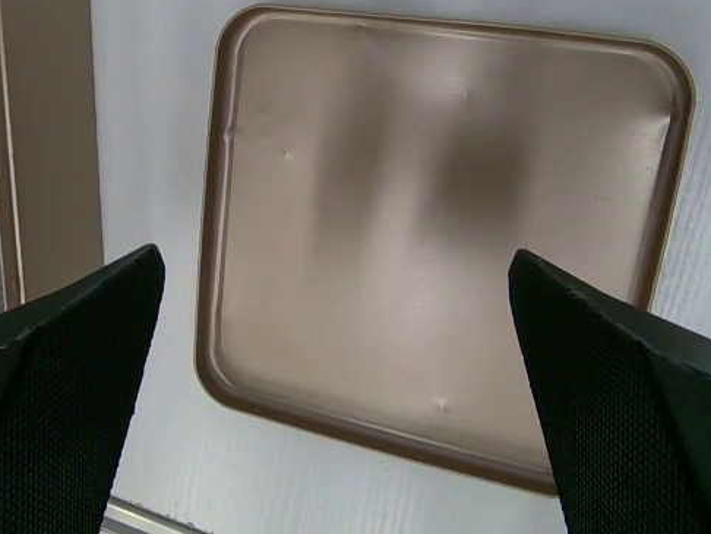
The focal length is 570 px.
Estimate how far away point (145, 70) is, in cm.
26.6
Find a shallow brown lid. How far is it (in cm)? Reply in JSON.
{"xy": [445, 180], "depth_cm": 23.5}
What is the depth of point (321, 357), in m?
0.26
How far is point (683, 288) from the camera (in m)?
0.22
